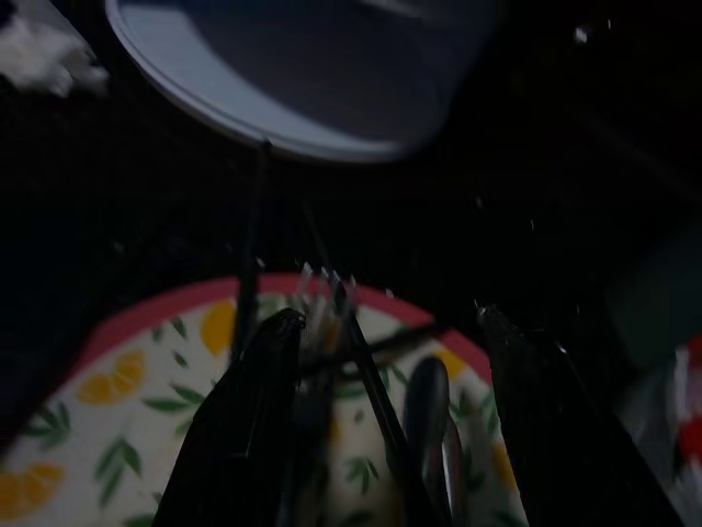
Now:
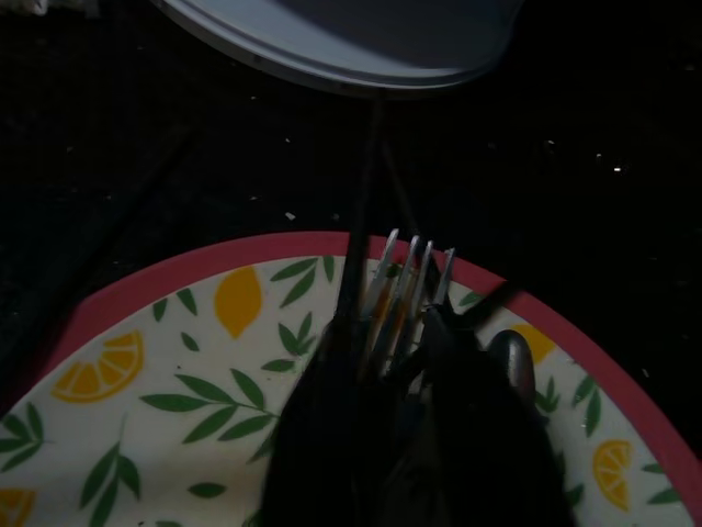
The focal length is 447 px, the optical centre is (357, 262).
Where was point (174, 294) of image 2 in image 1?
[168, 323]
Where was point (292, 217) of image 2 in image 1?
[262, 262]
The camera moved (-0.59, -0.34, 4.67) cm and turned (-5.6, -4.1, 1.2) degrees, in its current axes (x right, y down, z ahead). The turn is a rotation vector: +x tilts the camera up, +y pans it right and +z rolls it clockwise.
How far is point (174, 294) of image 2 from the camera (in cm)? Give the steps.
In image 1: (168, 323)
Lens distortion: small
Without the rotation = (168, 323) rotated by (5.6, 4.1, -1.2) degrees = (207, 281)
Parallax in x = 207 − 174 = 33 px
Pixels from centre = 207 − 357 = -150 px
Depth = (focal length × move right − pixels from centre × move ahead) ÷ parallax = (447 × (-0.59) − (-150) × 4.67) ÷ 33 = (-263.73 − (-700.5)) ÷ 33 = 436.77 ÷ 33 = 13.2 cm
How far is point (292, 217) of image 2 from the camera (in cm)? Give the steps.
In image 1: (262, 262)
Lens distortion: small
Without the rotation = (262, 262) rotated by (5.6, 4.1, -1.2) degrees = (294, 220)
Parallax in y = 220 − 217 = 3 px, too small to triangulate
Estimated depth ≈ 16.4 cm
